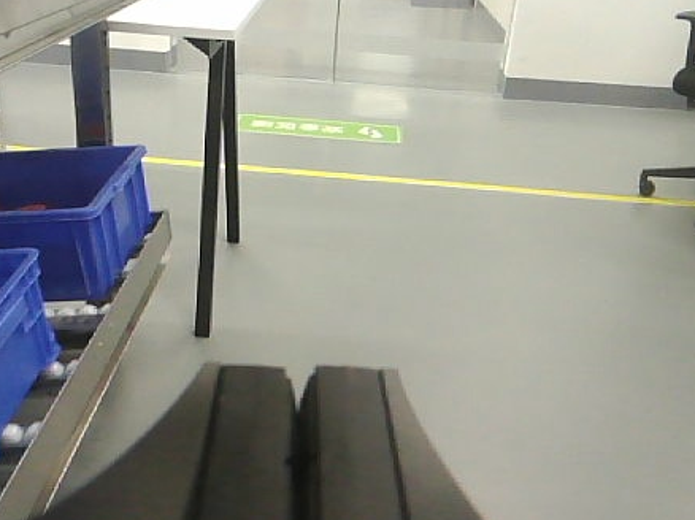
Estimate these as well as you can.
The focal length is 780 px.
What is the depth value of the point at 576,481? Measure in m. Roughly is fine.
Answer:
1.56
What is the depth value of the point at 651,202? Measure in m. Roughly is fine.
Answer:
3.00
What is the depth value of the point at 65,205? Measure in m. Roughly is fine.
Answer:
1.49
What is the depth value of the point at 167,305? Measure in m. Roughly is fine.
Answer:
2.06
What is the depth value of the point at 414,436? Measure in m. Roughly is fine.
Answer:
0.11
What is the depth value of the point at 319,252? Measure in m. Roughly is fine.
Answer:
2.42
